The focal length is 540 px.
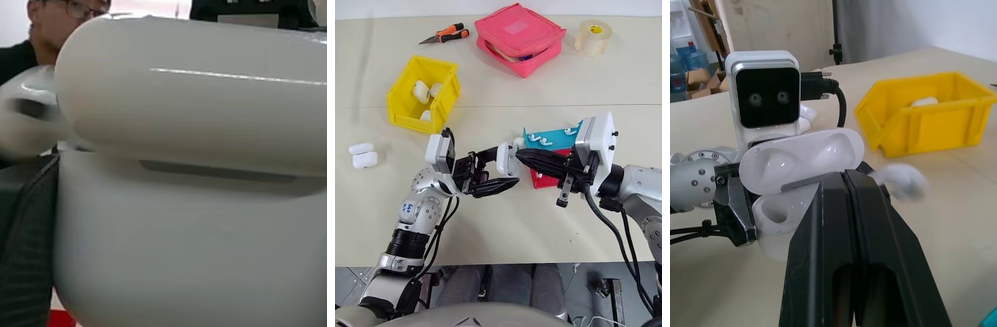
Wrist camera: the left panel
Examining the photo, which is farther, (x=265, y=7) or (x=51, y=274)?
(x=265, y=7)

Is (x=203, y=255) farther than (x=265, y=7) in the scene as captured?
No

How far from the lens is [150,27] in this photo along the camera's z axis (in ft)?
0.261

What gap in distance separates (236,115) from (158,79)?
0.041 feet

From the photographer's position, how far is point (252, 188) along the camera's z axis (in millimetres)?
84

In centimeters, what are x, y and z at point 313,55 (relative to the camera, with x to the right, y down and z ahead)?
(2.2, -1.6, 7.8)

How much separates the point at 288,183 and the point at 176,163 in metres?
0.018

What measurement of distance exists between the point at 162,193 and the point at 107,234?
0.011m

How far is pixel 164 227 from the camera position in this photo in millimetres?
84

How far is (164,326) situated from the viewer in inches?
3.34

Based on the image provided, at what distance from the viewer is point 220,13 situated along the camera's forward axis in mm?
189

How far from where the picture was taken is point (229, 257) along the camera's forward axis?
84 millimetres

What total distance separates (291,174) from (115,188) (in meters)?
0.027

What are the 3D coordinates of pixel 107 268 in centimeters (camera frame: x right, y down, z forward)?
(-0.9, 1.6, 8.5)

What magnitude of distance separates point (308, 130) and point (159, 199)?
2.5cm

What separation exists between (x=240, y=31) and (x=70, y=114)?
1.11 inches

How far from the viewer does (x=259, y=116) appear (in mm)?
77

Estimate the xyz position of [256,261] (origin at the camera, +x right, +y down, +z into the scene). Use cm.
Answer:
(1.4, 1.5, 8.4)

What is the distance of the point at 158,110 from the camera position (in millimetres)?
79

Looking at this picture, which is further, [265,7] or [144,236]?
[265,7]

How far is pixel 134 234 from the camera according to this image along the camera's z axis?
0.085 meters
